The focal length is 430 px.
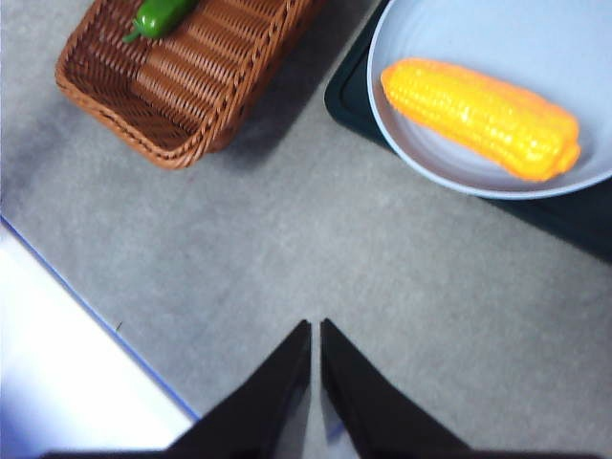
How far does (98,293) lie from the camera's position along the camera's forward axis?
38.9 cm

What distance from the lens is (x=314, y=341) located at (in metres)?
0.109

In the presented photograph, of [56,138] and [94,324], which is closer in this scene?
[94,324]

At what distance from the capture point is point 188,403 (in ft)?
1.096

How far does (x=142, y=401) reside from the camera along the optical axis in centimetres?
34.7

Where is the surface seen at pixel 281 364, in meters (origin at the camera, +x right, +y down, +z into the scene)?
(-0.007, 0.029, 0.092)

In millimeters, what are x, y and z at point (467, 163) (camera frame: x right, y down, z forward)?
(107, -45, 301)

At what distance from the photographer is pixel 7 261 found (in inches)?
17.08

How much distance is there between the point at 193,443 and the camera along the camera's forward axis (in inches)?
2.60

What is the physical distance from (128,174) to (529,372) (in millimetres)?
366

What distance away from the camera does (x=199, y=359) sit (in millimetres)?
340

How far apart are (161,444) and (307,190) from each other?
8.88 inches

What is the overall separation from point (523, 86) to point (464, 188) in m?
0.092

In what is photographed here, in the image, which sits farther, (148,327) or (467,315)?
(148,327)

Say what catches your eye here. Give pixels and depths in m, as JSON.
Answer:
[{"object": "corn", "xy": [483, 114], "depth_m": 0.263}, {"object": "plate", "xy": [430, 47], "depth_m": 0.329}, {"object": "basket", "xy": [190, 81], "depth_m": 0.393}, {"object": "green pepper", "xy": [158, 14], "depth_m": 0.381}]

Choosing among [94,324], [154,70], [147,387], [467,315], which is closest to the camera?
[467,315]

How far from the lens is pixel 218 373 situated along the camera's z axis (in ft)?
1.086

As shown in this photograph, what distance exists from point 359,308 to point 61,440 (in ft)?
0.915
